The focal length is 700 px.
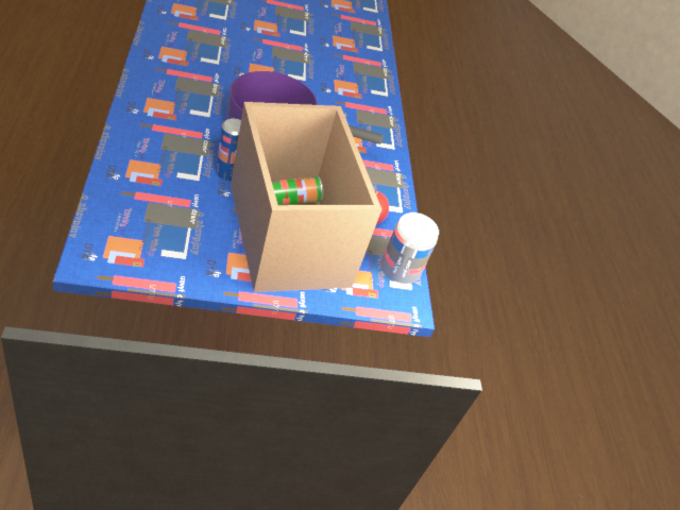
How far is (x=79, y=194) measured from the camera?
104.16 inches

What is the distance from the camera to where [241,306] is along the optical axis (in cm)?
132.1

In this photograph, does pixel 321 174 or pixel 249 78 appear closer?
pixel 321 174

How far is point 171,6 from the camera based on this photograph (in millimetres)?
1963

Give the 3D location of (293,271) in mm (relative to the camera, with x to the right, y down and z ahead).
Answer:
(-87, 31, 1325)

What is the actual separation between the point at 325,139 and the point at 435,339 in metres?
1.278

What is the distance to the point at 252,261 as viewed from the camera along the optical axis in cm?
134.7

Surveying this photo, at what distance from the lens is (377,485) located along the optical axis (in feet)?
4.571

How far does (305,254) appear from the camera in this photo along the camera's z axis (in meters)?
1.296

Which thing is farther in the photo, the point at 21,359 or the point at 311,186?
the point at 311,186

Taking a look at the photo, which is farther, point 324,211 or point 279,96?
point 279,96

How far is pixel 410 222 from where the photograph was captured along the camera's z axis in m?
1.387

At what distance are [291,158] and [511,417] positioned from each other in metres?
1.379

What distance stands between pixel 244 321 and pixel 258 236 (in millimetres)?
1183

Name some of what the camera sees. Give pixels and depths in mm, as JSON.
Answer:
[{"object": "jar", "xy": [409, 248], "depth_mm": 1369}, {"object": "can", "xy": [299, 190], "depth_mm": 1434}]

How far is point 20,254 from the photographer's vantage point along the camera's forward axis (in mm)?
2400

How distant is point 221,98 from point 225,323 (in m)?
0.918

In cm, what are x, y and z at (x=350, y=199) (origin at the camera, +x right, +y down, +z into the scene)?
(2.0, -10.9, 137.2)
